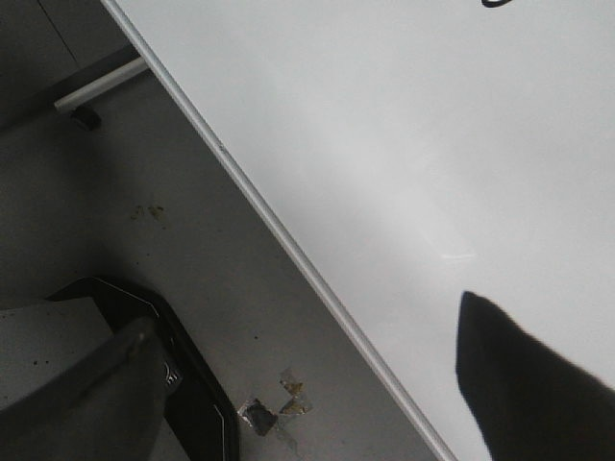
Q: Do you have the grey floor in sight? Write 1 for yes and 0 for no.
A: 1
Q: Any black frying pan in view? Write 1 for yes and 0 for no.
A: 0
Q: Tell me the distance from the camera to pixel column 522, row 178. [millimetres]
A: ~284 mm.
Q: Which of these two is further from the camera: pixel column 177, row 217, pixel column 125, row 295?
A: Pixel column 177, row 217.
